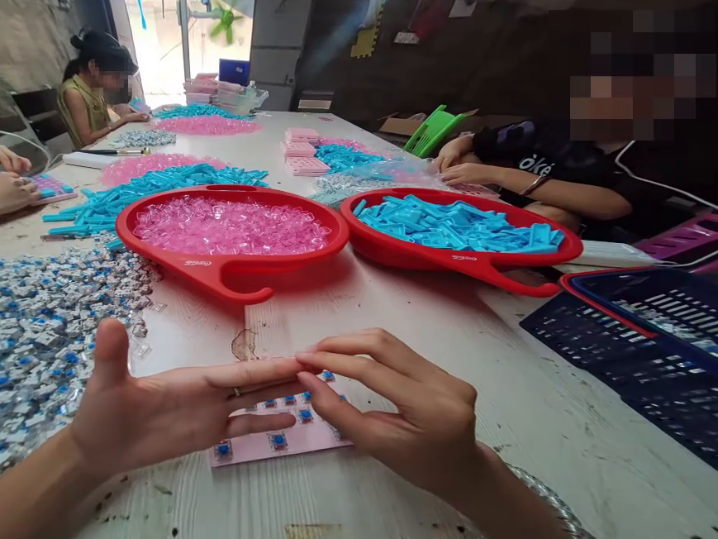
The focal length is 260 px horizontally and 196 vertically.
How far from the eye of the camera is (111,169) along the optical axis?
490 mm

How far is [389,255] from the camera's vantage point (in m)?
0.441

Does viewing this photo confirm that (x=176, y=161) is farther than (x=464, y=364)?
Yes

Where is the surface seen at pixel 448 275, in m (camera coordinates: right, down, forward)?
(0.135, 0.014, 0.547)

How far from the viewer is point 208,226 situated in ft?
1.121

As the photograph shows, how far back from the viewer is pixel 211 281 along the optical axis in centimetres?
22.8

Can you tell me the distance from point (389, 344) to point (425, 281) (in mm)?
351

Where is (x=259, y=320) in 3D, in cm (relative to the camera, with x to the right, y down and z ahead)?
(-12.0, 8.9, 32.1)

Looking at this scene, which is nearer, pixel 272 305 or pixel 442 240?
pixel 272 305

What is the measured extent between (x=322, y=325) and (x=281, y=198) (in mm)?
291

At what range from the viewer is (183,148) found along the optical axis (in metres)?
0.797

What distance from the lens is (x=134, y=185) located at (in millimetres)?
402

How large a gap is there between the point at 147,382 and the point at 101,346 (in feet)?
0.136

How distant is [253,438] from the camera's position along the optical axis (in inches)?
8.03

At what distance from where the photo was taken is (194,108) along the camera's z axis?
1.212 m

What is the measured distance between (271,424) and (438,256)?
31.9 cm

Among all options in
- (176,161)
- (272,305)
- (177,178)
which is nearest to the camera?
(272,305)

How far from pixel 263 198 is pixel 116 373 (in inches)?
16.27

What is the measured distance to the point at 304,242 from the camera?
1.372 ft

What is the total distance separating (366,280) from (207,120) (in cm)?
127.7

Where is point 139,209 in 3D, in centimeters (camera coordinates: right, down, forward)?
(-30.1, -12.0, 28.8)

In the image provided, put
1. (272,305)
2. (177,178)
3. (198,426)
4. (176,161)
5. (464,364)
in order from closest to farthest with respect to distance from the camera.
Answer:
(198,426) → (272,305) → (464,364) → (177,178) → (176,161)

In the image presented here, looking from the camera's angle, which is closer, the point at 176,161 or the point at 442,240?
the point at 442,240
